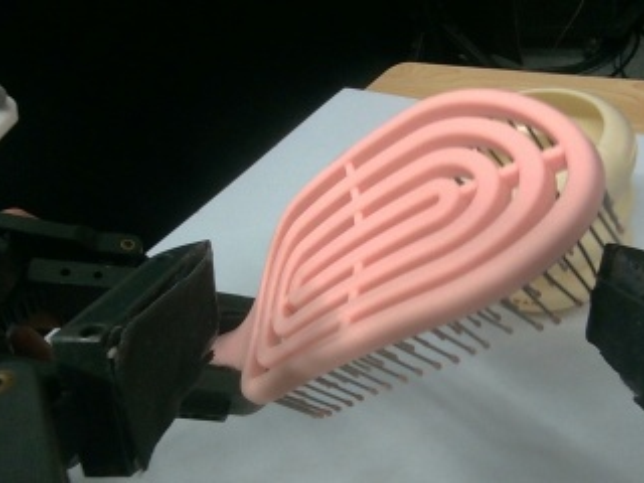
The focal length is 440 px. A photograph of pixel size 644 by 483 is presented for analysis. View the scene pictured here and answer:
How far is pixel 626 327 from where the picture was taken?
7.4cm

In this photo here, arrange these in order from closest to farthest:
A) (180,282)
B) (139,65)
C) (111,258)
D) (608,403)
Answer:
(180,282) → (111,258) → (608,403) → (139,65)

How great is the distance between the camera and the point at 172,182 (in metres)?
1.134

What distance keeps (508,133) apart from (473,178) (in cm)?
1.4

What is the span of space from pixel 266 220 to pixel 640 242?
0.318 meters

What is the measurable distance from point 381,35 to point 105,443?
145.3 cm

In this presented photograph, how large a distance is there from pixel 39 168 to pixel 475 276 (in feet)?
3.621

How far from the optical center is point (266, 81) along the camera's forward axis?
3.878 ft

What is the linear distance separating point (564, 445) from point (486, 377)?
0.051 meters

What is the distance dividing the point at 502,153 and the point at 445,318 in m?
0.041

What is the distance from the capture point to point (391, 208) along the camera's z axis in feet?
0.350

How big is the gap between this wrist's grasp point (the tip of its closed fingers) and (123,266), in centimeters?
11.2

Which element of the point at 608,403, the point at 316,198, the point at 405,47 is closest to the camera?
the point at 316,198

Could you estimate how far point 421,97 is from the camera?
51.5cm

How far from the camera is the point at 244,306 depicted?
0.553 ft

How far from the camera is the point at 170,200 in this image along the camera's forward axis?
1.147 meters

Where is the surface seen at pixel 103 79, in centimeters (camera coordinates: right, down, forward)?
(-47.0, -35.1, 98.2)

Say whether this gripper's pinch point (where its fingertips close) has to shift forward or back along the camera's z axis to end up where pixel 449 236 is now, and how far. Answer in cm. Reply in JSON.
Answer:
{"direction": "back", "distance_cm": 2.3}

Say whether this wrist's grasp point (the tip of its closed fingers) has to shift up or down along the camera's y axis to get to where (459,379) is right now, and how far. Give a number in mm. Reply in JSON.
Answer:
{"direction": "down", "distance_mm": 73}

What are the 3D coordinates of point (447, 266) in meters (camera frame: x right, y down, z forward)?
(0.025, 0.005, 0.085)

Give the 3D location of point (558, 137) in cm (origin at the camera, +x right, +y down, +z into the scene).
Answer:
(5.1, -2.2, 9.0)

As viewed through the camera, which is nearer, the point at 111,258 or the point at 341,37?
the point at 111,258

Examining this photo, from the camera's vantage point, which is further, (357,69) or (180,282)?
(357,69)

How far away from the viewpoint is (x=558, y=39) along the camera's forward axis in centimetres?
135.1

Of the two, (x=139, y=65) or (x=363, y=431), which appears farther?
(x=139, y=65)

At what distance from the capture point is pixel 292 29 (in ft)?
3.844

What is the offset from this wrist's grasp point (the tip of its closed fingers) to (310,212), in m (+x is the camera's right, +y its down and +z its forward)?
(-0.021, -0.015, 0.019)
